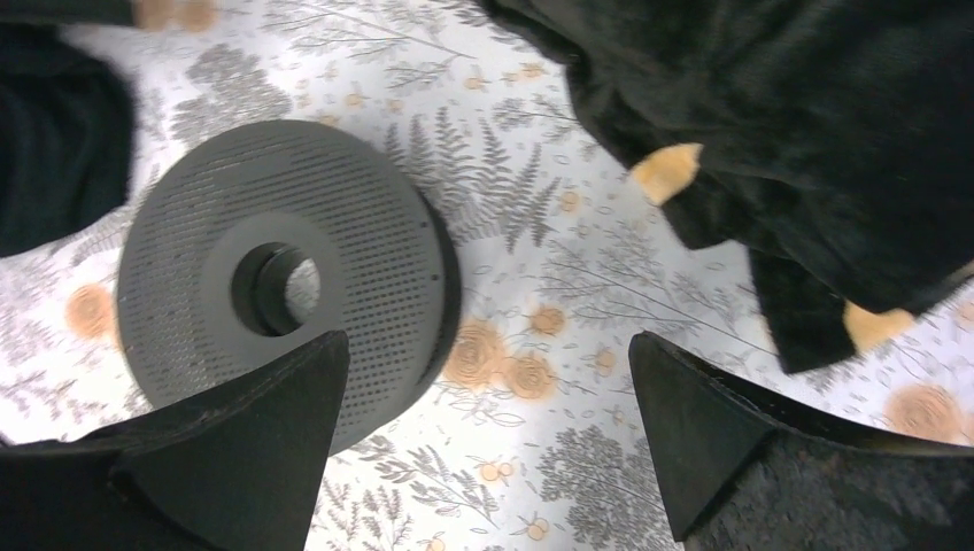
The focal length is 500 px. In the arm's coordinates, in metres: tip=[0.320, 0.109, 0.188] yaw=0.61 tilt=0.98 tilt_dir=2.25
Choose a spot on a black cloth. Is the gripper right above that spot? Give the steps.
Black cloth: pixel (66, 100)
Spot straight below the gripper: (524, 336)
Offset right in the picture ~ -0.324 m
Offset up in the picture ~ 0.172 m
Picture right, in the arm's axes = (cos(yaw), sin(yaw)) = (cos(0.61), sin(0.61)) = (0.820, 0.573)
Picture up, in the arm's axes = (-sin(yaw), cos(yaw)) = (-0.573, 0.820)
Move = offset right * picture right + offset up * picture up = -0.324 * (0.820, 0.573) + 0.172 * (-0.573, 0.820) = (-0.364, -0.045) m
Goal = tip + move = (0.320, 0.109) + (-0.364, -0.045) = (-0.044, 0.064) m
Length of the move = sqrt((-0.364)**2 + (-0.045)**2) = 0.367 m
Lined up (within 0.02 m)? 0.367 >= 0.02, so no
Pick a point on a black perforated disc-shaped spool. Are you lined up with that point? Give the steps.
Black perforated disc-shaped spool: pixel (281, 195)
Spot straight below the gripper: (524, 336)
Offset right in the picture ~ -0.134 m
Offset up in the picture ~ 0.083 m
Picture right, in the arm's axes = (cos(yaw), sin(yaw)) = (cos(0.61), sin(0.61)) = (0.820, 0.573)
Picture up, in the arm's axes = (-sin(yaw), cos(yaw)) = (-0.573, 0.820)
Move = offset right * picture right + offset up * picture up = -0.134 * (0.820, 0.573) + 0.083 * (-0.573, 0.820) = (-0.157, -0.009) m
Goal = tip + move = (0.320, 0.109) + (-0.157, -0.009) = (0.163, 0.100) m
Length of the move = sqrt((-0.157)**2 + (-0.009)**2) = 0.157 m
Lined up (within 0.02 m)? 0.157 >= 0.02, so no
